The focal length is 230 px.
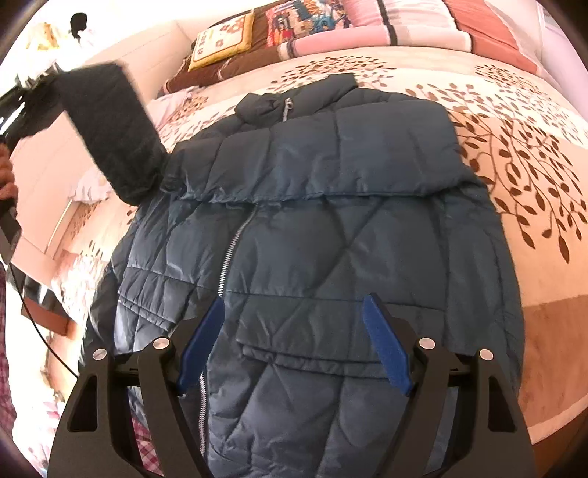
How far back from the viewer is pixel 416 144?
0.681 feet

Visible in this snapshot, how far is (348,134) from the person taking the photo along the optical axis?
257 mm

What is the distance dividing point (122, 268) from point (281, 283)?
10.72 inches

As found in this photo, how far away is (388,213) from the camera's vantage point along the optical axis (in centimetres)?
19.0

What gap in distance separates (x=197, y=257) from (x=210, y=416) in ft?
0.531

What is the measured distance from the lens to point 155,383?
49mm

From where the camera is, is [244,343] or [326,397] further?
[244,343]

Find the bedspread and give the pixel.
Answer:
(515, 154)

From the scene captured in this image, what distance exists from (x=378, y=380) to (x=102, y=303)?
36.7 centimetres

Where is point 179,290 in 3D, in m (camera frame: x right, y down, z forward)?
(-0.116, 0.051, 0.212)

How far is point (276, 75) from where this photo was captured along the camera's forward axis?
23.10 inches

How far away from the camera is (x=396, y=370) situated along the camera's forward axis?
6.6 centimetres

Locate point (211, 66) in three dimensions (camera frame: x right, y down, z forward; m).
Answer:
(-0.388, -0.848, 0.804)

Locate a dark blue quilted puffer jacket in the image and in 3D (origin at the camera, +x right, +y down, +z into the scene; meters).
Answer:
(330,205), at (0.038, -0.034, 0.216)

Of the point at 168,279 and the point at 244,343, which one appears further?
the point at 168,279

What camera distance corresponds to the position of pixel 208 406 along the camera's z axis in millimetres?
154

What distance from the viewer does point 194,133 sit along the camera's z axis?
509mm

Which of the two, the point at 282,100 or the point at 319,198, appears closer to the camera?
the point at 319,198

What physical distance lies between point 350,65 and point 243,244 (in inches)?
23.24
